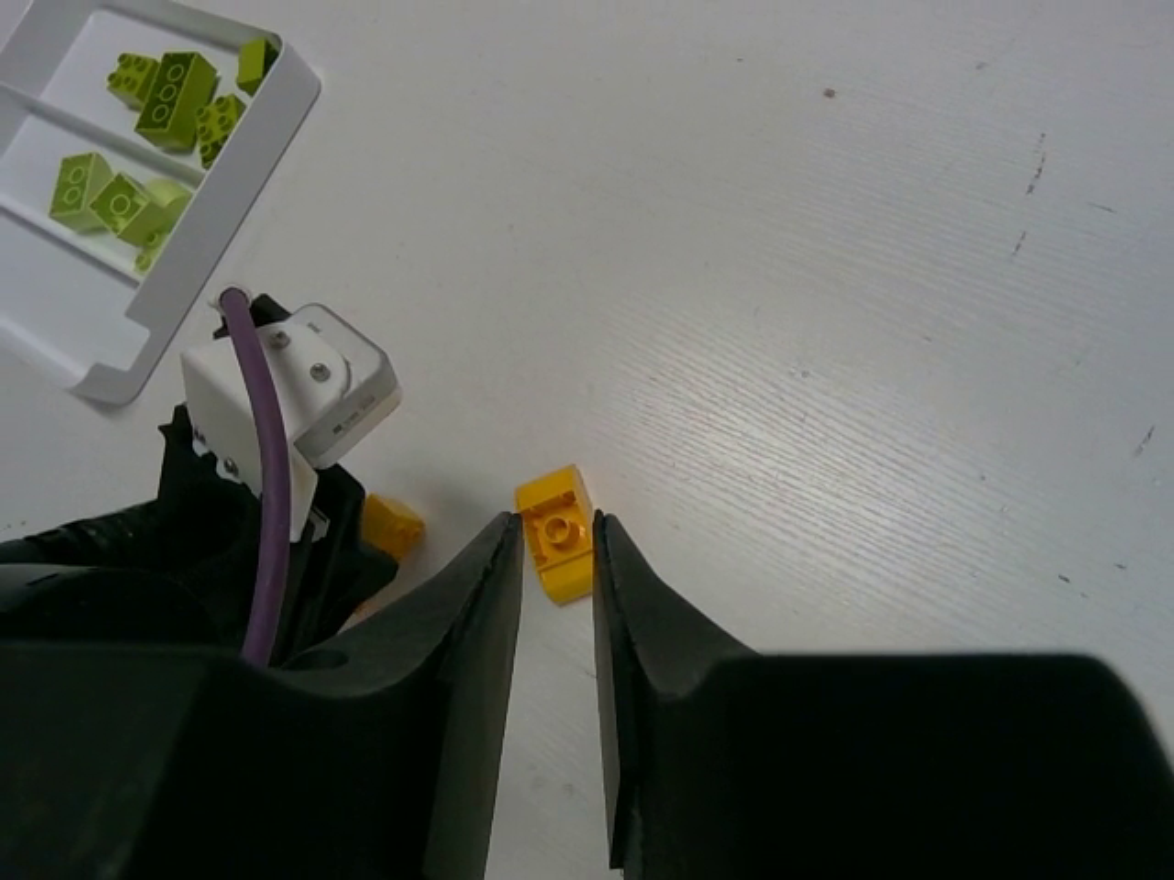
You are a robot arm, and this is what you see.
**Question:** Which direction, right or left, would you tug the tray at (96, 321) to get it nearer the middle of the image?
**Answer:** Right

**Question:** Would pulling the lime green lego at (186, 81) to the right bring it closer to the centre of the photo?
**Answer:** Yes

**Question:** Would a robot be mistaken if it reported that the lime green lego at (186, 81) appears right of the orange lego at (553, 503) in the camera image?
**Answer:** Yes

**Question:** If you read the photo like a line of Hebrew text, does the tray at (96, 321) come before or after the middle?
**Answer:** After

